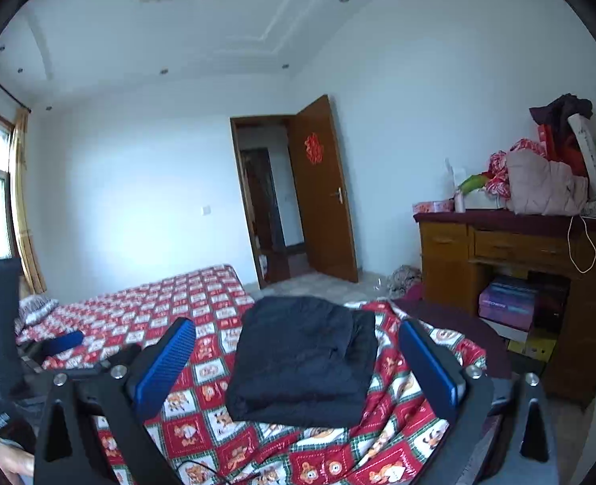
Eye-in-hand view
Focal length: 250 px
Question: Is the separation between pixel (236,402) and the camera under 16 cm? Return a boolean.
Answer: False

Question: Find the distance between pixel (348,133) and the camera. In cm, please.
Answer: 213.8 cm.

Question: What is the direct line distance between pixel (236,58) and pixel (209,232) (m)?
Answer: 2.019 m.

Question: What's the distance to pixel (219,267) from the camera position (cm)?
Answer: 164.5 cm.

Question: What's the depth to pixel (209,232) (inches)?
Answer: 99.0 in.

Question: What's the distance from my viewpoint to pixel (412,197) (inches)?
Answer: 67.7 in.

